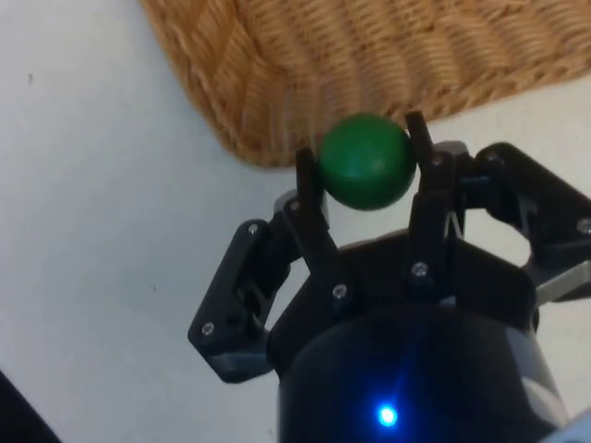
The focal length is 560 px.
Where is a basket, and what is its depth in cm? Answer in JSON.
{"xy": [276, 65], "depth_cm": 32.8}
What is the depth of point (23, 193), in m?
0.409
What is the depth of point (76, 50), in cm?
34.4
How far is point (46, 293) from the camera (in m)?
0.470
